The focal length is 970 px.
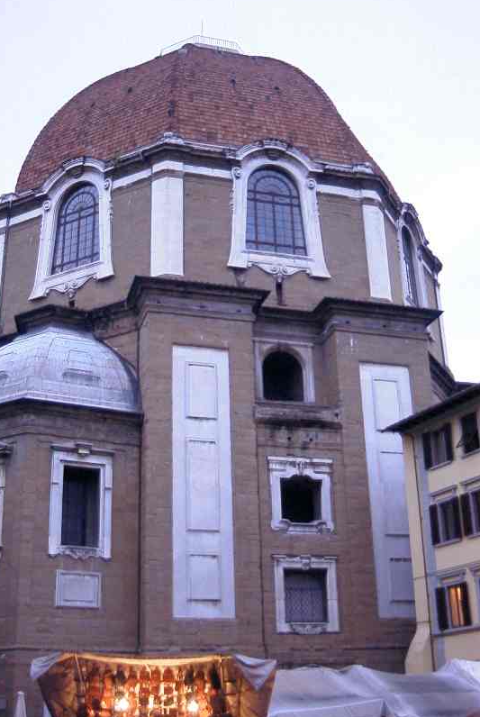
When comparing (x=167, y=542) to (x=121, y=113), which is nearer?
(x=167, y=542)

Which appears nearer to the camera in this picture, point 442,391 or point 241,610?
point 241,610

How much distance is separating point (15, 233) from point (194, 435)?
11.3 meters

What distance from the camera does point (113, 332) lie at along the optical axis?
2873 centimetres

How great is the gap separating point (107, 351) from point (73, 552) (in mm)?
6277

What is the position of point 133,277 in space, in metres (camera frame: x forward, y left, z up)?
(28.78, 3.16, 2.40)

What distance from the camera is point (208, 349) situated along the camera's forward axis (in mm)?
27259

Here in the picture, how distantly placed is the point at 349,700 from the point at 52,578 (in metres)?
9.34

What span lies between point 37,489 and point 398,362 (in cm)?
1125

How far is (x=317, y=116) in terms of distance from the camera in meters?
34.4

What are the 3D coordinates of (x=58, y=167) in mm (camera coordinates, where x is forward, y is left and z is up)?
(32938, 6207, 6530)

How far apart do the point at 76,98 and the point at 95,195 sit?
6634 mm

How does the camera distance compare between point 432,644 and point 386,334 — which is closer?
point 432,644

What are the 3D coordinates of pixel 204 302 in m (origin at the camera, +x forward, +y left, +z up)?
(27.71, 1.01, 1.61)

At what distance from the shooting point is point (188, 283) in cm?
2734

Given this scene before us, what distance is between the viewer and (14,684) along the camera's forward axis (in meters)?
22.1

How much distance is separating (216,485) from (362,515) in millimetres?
4088

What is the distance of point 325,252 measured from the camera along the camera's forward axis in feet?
101

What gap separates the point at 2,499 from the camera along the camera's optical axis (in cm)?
2423

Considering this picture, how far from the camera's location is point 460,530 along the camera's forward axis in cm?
2358

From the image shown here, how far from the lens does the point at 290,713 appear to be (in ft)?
52.4
